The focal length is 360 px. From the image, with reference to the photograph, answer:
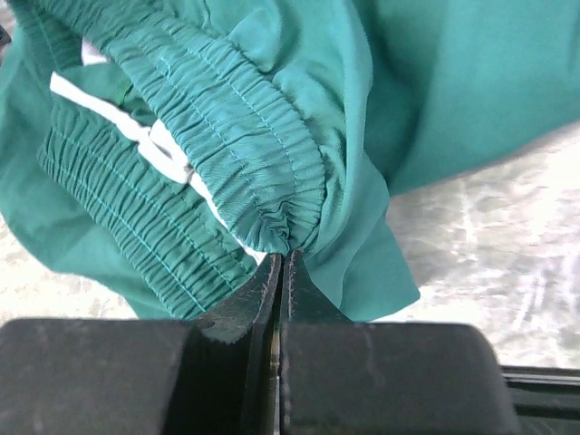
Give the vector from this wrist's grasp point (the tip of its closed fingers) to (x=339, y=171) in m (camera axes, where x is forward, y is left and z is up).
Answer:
(0.007, -0.024, 0.038)

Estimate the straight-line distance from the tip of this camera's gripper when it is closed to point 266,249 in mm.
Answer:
9

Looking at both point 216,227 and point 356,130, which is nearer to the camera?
point 356,130

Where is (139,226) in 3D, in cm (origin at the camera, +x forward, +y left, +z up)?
(21.1, 9.4, -0.6)

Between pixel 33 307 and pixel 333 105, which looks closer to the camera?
pixel 333 105

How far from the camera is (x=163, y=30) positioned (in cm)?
18.8

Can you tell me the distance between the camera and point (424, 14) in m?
0.201

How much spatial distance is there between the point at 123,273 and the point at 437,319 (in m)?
0.208

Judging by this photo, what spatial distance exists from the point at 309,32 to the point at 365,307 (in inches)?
5.66

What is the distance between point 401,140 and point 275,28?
0.102 meters

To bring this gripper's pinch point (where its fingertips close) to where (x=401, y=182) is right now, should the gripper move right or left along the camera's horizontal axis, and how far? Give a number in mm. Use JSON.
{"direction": "right", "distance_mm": 70}

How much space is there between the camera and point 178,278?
20.1cm

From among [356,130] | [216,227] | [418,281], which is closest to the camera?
[356,130]

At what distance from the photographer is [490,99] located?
0.198m

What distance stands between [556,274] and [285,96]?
184 millimetres

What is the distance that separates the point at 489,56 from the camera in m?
0.194

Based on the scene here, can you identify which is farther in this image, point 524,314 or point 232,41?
point 524,314

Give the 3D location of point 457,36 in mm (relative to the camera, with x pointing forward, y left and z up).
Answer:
(197, -89, 100)

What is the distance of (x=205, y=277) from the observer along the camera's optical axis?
0.198 metres

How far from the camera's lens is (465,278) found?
220 mm

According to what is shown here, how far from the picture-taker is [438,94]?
20.5 cm

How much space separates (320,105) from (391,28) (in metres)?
0.094

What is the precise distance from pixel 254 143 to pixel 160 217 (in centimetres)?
8.6

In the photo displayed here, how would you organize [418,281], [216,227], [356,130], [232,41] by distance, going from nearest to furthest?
[356,130] → [232,41] → [216,227] → [418,281]

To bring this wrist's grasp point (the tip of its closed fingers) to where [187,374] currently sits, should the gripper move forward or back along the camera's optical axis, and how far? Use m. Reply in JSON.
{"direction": "back", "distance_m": 0.114}

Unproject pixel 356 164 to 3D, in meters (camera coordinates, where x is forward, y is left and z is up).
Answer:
(0.150, -0.025, 0.022)

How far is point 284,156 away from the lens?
15.7 centimetres
